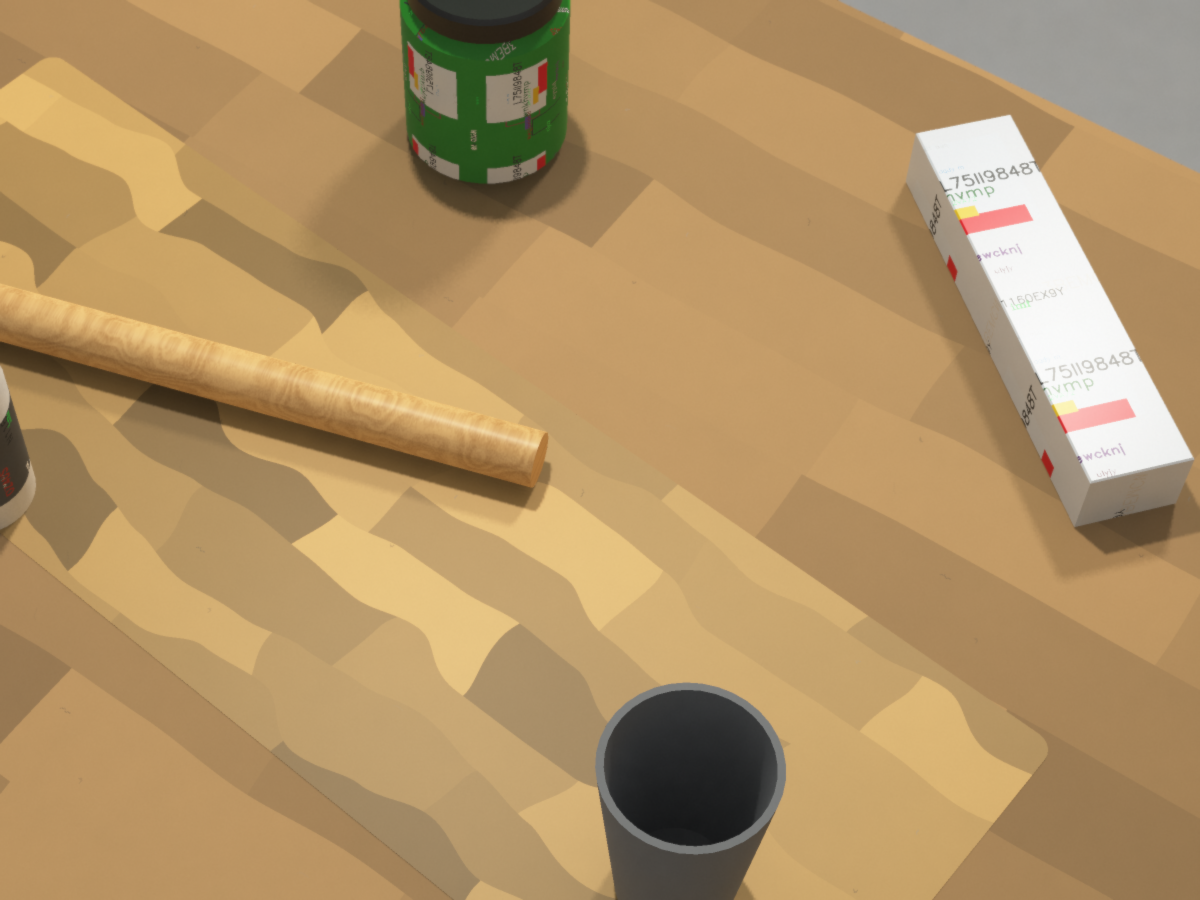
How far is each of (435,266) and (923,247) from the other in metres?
0.229

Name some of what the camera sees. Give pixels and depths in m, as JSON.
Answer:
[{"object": "cup", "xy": [686, 791], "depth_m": 0.860}]

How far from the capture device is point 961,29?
90.34 inches

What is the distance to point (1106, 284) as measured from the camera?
1.052 metres

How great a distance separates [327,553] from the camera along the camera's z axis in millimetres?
952

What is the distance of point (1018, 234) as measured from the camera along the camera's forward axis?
102.2 cm

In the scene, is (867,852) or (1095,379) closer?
(867,852)

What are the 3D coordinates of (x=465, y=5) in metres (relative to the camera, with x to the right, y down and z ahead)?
(-0.059, -0.195, 0.993)

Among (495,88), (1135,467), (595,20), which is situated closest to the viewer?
(1135,467)

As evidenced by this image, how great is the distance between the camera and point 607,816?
0.793 m

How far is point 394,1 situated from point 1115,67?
1.296m

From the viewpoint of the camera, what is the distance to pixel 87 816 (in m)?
0.879

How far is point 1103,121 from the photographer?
2.227 metres

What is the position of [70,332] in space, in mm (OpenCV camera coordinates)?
(-231, -51, 987)

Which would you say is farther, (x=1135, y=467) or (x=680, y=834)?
(x=1135, y=467)

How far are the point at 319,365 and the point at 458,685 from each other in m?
0.176

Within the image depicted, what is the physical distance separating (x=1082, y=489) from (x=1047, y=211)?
0.147 m

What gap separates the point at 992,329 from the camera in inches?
39.96
